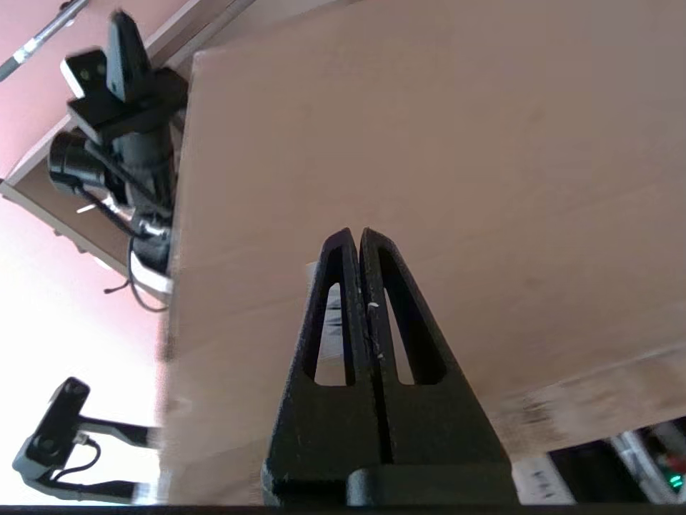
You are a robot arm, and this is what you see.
### Find the depth of the spot at pixel x=608, y=485. [centimetres]
51.0

### Taking the spot at pixel x=16, y=191 as the reference, how far behind it is the spot at pixel x=13, y=439 in depth? [centimetres]
38.2

### How far back from the lens is the spot at pixel x=33, y=42? [centimetres]
85.4

### I'm trying to figure out if the spot at pixel x=63, y=459 or the spot at pixel x=21, y=373 is closer to the camera. Which?
spot at pixel x=63, y=459

### What distance is there between the spot at pixel x=13, y=439 and the spot at pixel x=88, y=343? [centimetres]
42.3

### need distance the spot at pixel x=16, y=191 to the spot at pixel x=608, y=485
[centimetres]
114.9

### I want to know how far the spot at pixel x=33, y=42 is from the spot at pixel x=21, y=373. [centimetres]
90.1

